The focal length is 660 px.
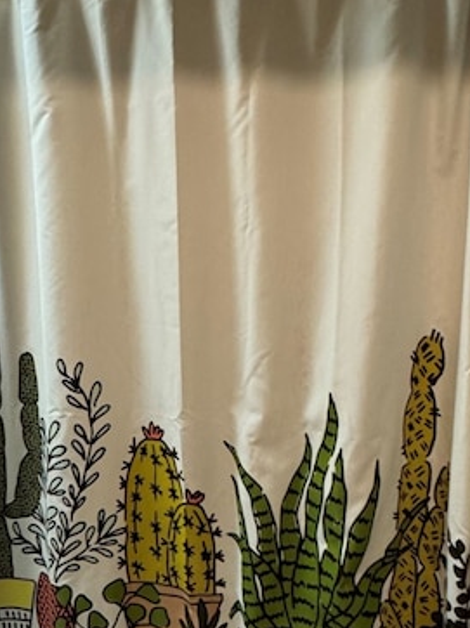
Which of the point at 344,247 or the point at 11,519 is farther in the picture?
the point at 11,519

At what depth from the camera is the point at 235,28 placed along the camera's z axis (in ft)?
3.88

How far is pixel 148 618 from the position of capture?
148 centimetres

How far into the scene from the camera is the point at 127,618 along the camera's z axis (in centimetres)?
148

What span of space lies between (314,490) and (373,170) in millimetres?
644

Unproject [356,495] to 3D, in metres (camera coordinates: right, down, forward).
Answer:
(0.24, 0.36, 1.32)

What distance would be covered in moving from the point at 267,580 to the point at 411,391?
0.51 meters

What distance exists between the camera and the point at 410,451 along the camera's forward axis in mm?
1297

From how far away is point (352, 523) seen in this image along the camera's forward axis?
1.34 meters

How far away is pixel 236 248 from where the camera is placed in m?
1.27

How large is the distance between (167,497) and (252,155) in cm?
74

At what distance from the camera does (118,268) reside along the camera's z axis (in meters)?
1.34

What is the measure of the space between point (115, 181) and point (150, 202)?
8 cm

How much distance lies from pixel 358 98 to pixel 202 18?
12.8 inches

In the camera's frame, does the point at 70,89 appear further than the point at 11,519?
No

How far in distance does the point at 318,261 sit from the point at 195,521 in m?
0.61

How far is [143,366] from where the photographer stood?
4.52 feet

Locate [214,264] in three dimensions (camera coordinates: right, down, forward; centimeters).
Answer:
(-4, -10, 129)

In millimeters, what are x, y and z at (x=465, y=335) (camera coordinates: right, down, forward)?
(417, 38, 1190)

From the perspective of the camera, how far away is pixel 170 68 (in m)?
1.21
